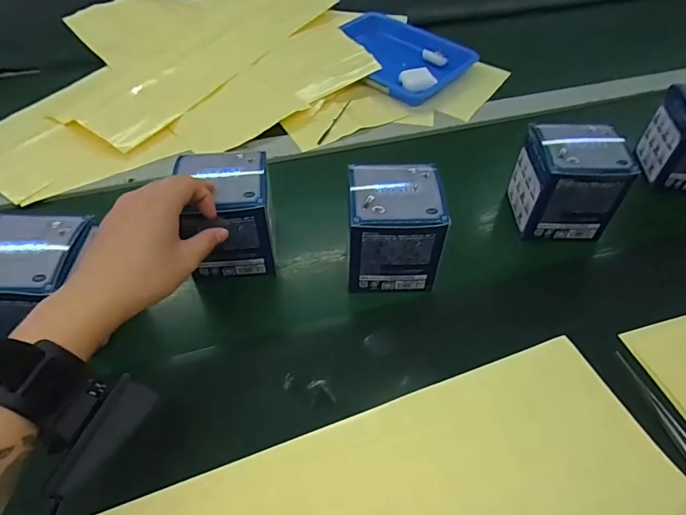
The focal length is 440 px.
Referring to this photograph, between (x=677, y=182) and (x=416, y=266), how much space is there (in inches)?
14.04

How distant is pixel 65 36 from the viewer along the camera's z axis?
2.573ft

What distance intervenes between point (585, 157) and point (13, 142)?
2.153 feet

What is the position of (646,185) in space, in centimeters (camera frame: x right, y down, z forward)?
(36.8, -8.7, 53.7)

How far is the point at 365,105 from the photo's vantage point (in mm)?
619

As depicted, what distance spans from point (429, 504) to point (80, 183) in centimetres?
50.3

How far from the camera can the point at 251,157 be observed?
0.41 metres

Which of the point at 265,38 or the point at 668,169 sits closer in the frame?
the point at 668,169

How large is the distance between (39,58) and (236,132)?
460 mm

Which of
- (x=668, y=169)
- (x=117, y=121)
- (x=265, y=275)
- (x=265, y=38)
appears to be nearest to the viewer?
(x=265, y=275)

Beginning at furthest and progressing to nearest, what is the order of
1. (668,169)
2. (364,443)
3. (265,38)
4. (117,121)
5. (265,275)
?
(265,38) > (117,121) > (668,169) > (265,275) > (364,443)

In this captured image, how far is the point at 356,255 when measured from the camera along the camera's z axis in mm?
390

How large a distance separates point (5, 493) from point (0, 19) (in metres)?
0.79

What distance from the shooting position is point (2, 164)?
527 millimetres

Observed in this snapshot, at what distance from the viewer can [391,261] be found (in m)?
0.39

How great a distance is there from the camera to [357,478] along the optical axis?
12.61 inches

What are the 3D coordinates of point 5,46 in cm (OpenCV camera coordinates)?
(-54.1, -33.8, 71.1)

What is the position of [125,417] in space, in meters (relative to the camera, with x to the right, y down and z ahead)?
(-0.131, 0.097, 0.267)

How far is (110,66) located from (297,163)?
0.37 metres

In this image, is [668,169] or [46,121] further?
[46,121]

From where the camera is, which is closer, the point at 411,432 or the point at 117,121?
the point at 411,432

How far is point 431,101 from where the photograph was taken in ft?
2.08

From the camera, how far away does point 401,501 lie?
0.31 meters
